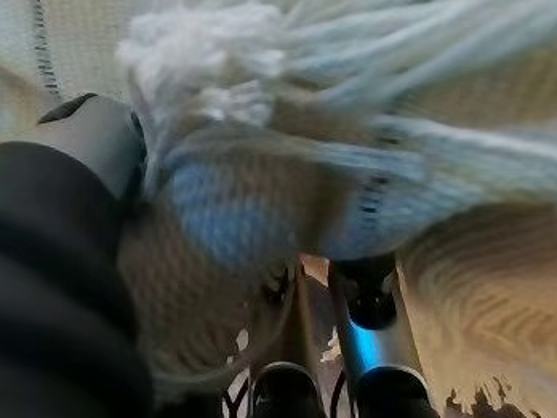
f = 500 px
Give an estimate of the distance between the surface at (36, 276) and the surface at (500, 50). 2.6 in
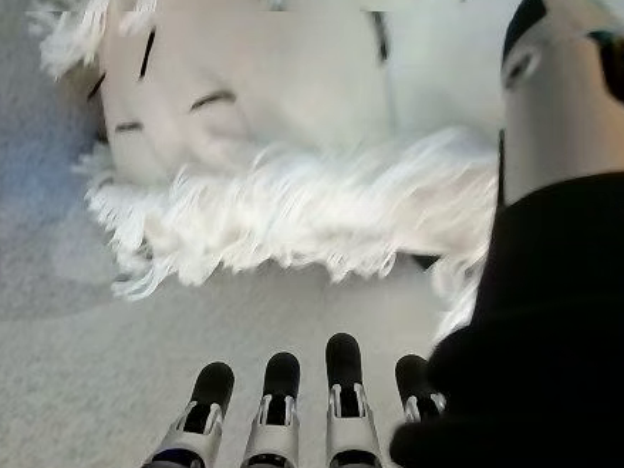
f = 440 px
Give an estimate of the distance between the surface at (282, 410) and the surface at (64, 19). 13.1 in
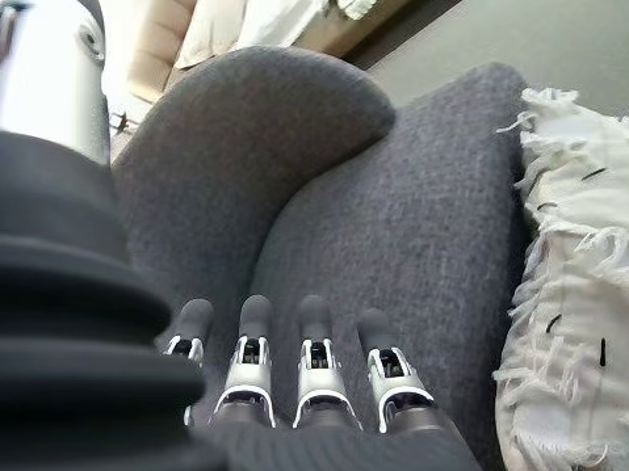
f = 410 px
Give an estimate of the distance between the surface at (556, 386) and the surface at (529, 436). 2.1 in
